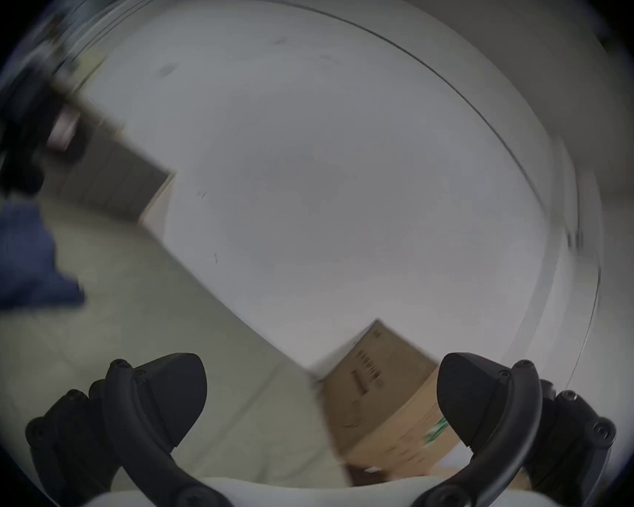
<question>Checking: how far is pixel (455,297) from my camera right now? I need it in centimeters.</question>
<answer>119.3</answer>
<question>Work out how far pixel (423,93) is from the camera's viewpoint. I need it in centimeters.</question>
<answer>129.8</answer>
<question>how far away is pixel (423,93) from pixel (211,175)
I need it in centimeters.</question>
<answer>181.5</answer>
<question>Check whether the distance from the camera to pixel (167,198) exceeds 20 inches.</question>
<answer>yes</answer>
